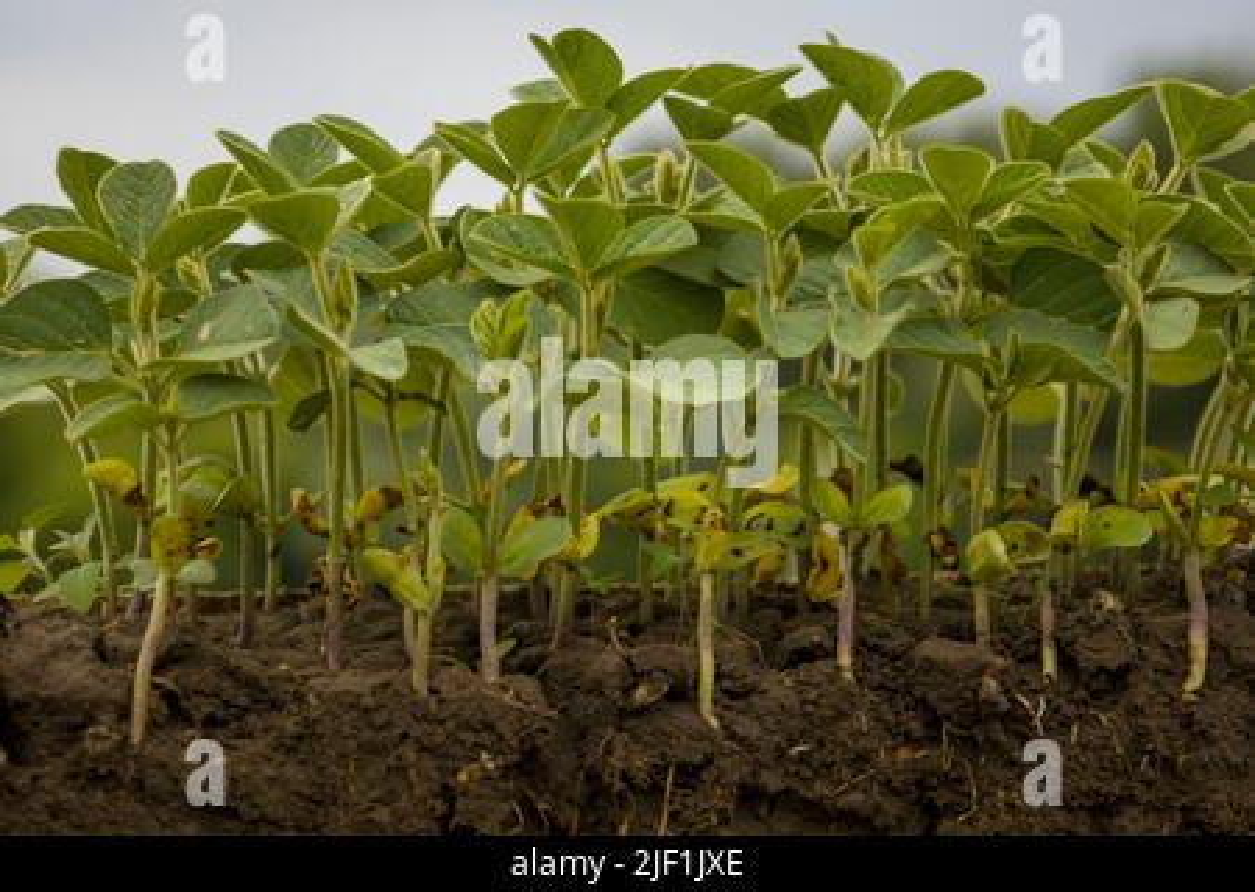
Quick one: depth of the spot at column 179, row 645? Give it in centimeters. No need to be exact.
About 100 cm from the camera.
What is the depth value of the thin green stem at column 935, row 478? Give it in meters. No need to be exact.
Around 1.07 m.
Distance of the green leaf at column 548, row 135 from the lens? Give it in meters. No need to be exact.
Approximately 1.01 m.
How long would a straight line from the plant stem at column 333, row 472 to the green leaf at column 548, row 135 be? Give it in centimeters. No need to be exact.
Close to 14 cm.
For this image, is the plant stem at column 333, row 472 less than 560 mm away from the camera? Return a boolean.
false
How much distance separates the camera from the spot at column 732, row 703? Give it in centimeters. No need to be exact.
Its depth is about 100 cm.
